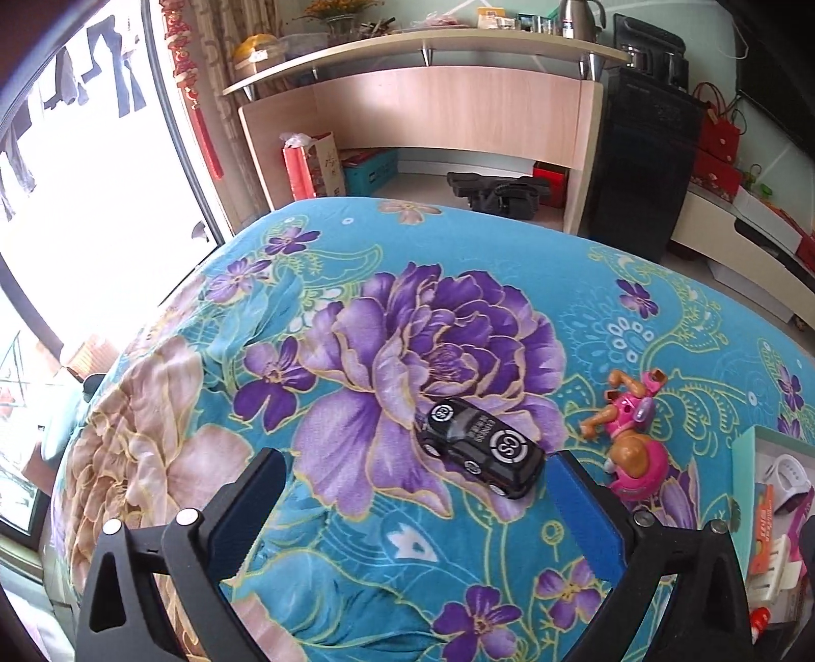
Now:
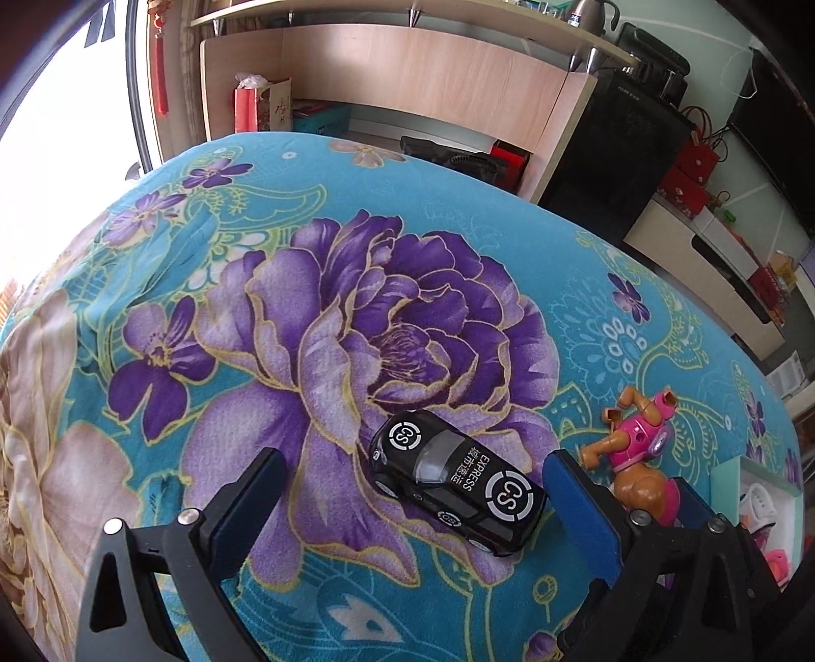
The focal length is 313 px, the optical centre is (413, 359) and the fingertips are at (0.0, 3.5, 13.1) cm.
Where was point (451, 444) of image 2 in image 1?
[470, 415]
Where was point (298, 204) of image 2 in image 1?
[362, 263]
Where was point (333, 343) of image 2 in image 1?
[396, 360]
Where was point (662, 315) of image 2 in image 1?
[673, 308]
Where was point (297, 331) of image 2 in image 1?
[371, 354]
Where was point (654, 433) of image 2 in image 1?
[638, 403]
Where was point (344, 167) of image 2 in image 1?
[392, 226]
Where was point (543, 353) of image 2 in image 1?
[552, 353]
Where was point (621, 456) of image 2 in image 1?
[613, 425]
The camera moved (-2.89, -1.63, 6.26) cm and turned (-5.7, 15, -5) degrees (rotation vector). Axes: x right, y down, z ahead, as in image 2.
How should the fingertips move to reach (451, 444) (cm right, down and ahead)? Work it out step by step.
Same point in image 1: (470, 415)
Lens distortion: small
Corrected for the turn = (470, 415) rotated by (5.7, -15, 5) degrees = (384, 384)
Shift in x = 384 - 451 = -67 px
Pixels from centre = 384 - 413 = -29 px
Depth = (focal length * move right - pixels from centre * move ahead) / shift = (313 * (-2.89) - (-29) * 6.26) / (-67) = (-904.57 - (-181.54)) / (-67) = -723.03 / (-67) = 10.8 cm
Right of the camera = (x - centre x) * depth / focal length = (451 - 413) * 10.8 / 313 = 1.3 cm
Down from the camera = (y - centre y) * depth / focal length = (444 - 359) * 10.8 / 313 = 2.9 cm
From the fingertips = (right, down, depth) - fingertips = (1.3, 2.9, 10.8) - (0.0, 3.5, 13.1) = (1.3, -0.6, -2.3) cm
Between the fingers? maybe
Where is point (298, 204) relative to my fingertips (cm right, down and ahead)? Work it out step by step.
Same point in image 1: (362, 263)
Lens distortion: too large to triangulate
Depth by eye ~ 19.0 cm
Right of the camera ~ -8.1 cm
Down from the camera ~ -10.9 cm
From the fingertips = (right, down, depth) - fingertips = (-8.1, -10.9, 19.0) - (0.0, 3.5, 13.1) = (-8.1, -14.4, 5.9) cm
Between the fingers? no
